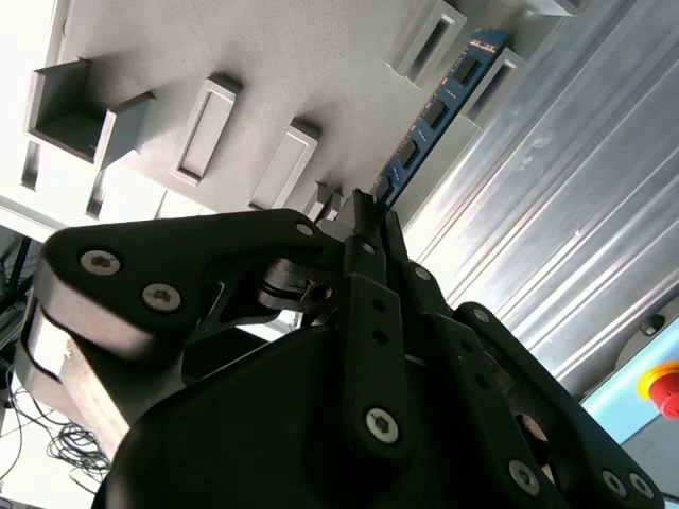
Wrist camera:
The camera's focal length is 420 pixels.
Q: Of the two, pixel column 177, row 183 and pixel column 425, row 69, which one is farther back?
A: pixel column 177, row 183
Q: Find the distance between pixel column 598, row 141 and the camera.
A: about 0.238 meters
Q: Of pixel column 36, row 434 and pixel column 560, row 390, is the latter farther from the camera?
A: no
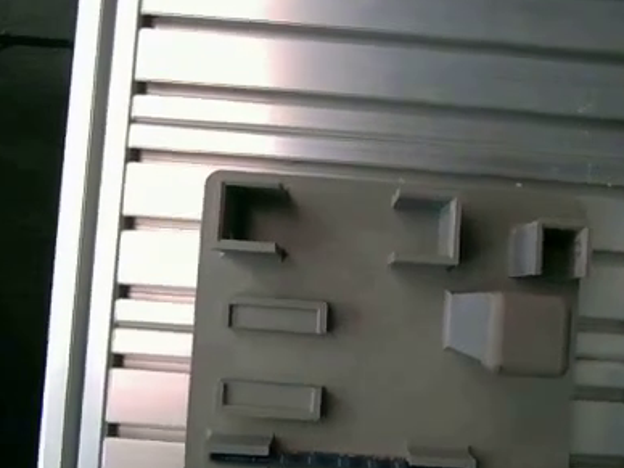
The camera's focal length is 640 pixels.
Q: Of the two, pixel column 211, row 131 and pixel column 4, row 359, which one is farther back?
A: pixel column 4, row 359
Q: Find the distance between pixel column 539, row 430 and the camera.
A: about 0.350 meters
